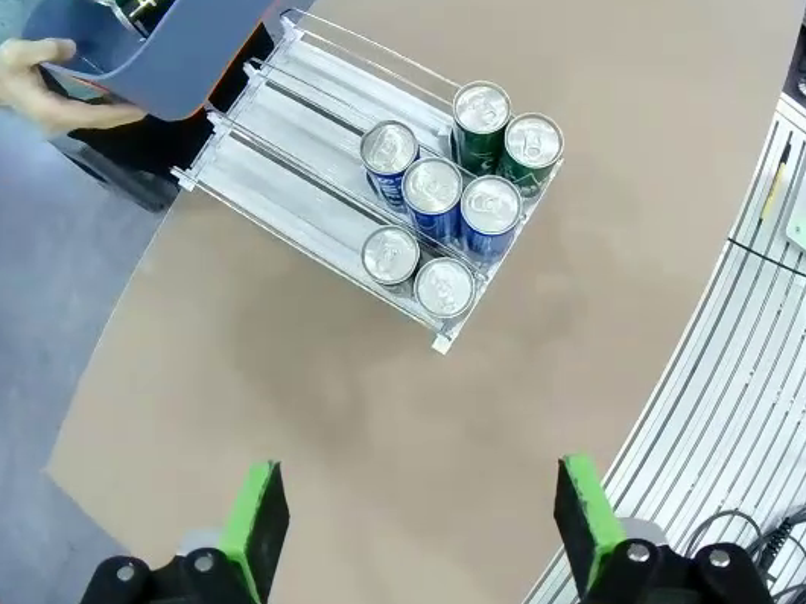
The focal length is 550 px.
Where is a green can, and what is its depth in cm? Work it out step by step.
Location: (482, 107)
Endpoints: (453, 128), (504, 128)
Size in the image = 504 - 453 = 51 px
Actual size ≈ 4.4 cm
Depth = focal length × actual size / size in the image = 550 × 4.4 / 51 = 47.5 cm
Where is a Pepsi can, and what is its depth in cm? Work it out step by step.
Location: (391, 146)
Endpoints: (363, 157), (407, 168)
Size in the image = √((407 - 363)² + (168 - 157)²) = 45 px
Actual size ≈ 4.0 cm
Depth = focal length × actual size / size in the image = 550 × 4.0 / 45 = 48.9 cm
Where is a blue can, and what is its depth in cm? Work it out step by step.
Location: (431, 183)
Endpoints: (405, 200), (460, 200)
Size in the image = 460 - 405 = 55 px
Actual size ≈ 4.6 cm
Depth = focal length × actual size / size in the image = 550 × 4.6 / 55 = 46.0 cm
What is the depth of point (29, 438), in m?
1.491
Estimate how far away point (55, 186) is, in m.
1.594
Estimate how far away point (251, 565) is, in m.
0.109
